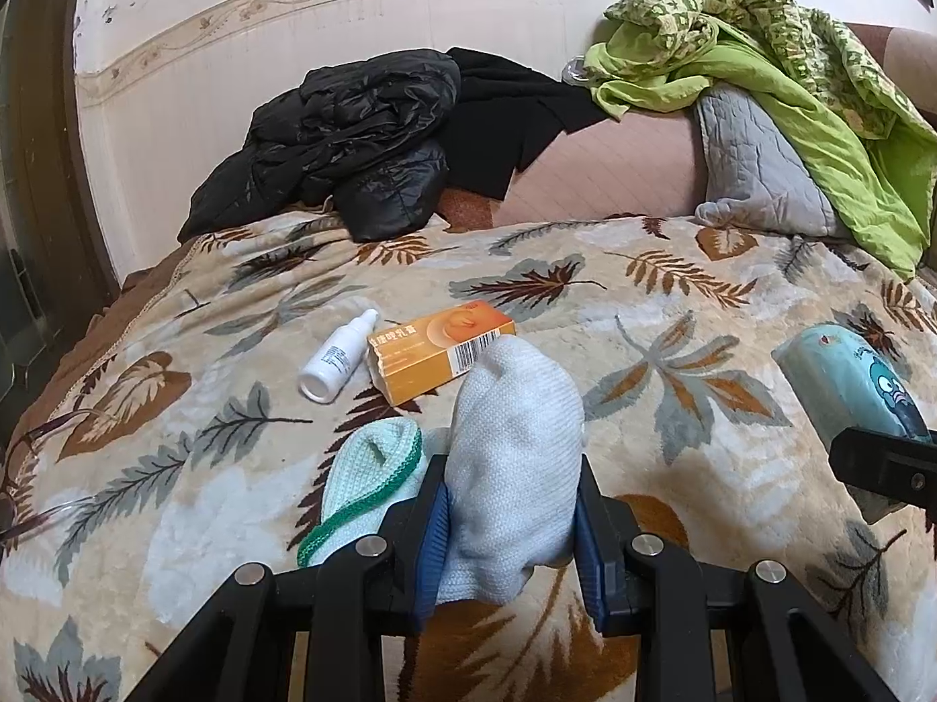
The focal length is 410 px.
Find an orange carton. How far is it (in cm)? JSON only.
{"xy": [416, 356], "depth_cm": 27.0}
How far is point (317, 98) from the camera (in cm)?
51.3
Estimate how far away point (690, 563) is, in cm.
7.0
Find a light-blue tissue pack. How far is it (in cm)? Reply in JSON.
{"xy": [845, 386], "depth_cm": 10.6}
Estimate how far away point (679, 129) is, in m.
0.625
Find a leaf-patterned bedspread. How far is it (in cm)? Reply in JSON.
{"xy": [200, 453], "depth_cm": 20.6}
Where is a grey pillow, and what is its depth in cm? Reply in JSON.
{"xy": [760, 186], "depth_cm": 51.7}
